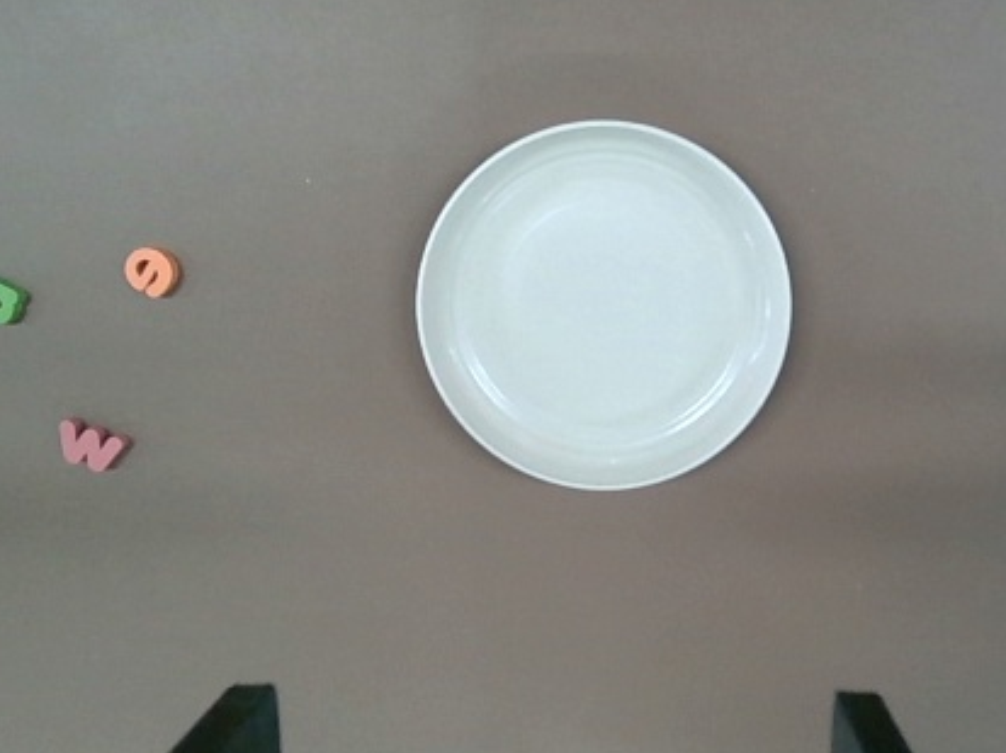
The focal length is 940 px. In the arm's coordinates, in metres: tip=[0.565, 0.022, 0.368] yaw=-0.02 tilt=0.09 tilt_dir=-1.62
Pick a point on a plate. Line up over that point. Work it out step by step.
Plate: at (606, 292)
Where the gripper would land: (601, 345)
Error right in the image ≈ 0.003 m
Error up in the image ≈ 0.029 m
Image right, in the arm's axes = (cos(yaw), sin(yaw)) = (cos(-0.02), sin(-0.02)) = (1.000, -0.020)
Image up, in the arm's axes = (-sin(yaw), cos(yaw)) = (0.020, 1.000)
Move = error right × image right + error up × image up = 0.003 × (1.000, -0.020) + 0.029 × (0.020, 1.000) = (0.004, 0.029) m
New position = tip + move = (0.565, 0.022) + (0.004, 0.029) = (0.569, 0.051) m
Length of the move = √(0.004² + 0.029²) = 0.029 m
Lined up already (within 0.02 m)? 0.029 ≥ 0.02, so no
